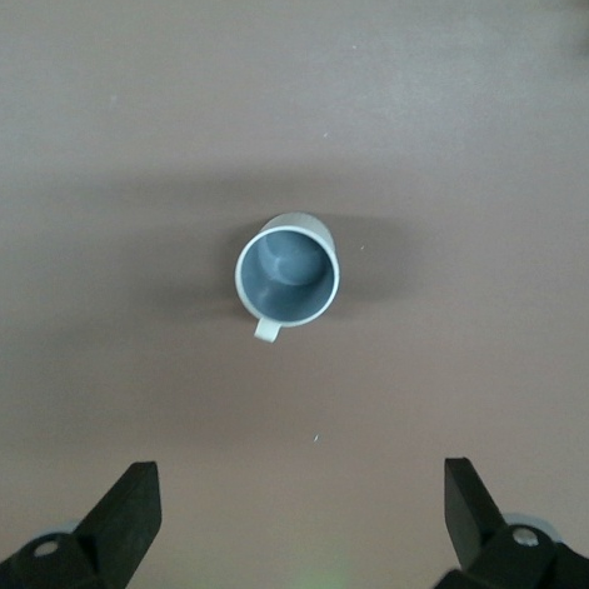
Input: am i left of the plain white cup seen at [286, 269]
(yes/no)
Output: No.
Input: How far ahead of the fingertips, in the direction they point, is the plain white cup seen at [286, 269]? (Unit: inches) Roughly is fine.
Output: 13 inches.
